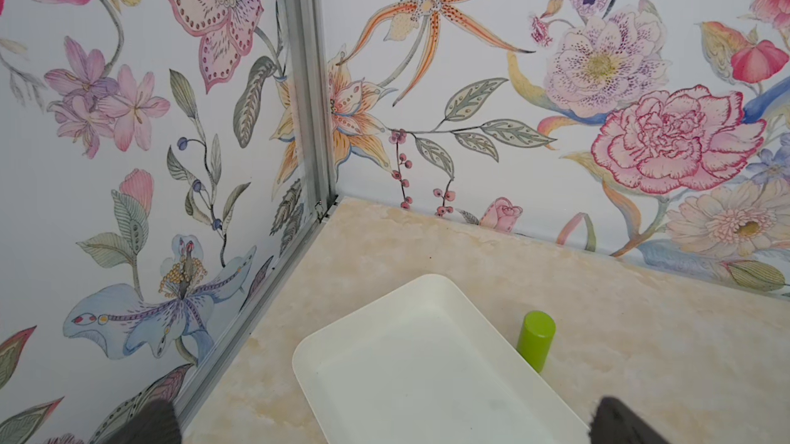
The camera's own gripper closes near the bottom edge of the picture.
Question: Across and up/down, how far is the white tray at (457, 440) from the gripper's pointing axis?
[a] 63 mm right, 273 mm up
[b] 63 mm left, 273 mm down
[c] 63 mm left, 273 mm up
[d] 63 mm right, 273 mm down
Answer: d

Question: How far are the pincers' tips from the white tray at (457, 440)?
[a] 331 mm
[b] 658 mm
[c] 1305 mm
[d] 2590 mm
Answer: a

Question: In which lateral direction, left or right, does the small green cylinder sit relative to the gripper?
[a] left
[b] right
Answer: b

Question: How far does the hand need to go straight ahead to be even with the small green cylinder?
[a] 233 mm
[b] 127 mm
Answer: a

